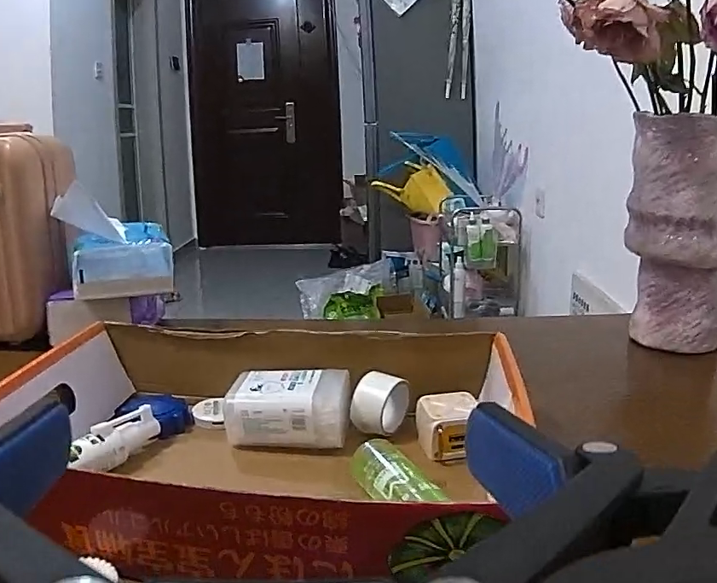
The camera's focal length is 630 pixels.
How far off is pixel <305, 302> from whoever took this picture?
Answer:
295.1 centimeters.
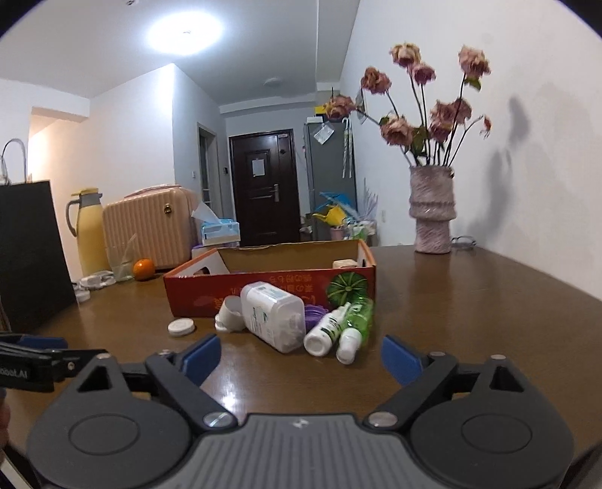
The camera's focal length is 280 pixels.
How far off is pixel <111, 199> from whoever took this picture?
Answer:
269.4 centimeters.
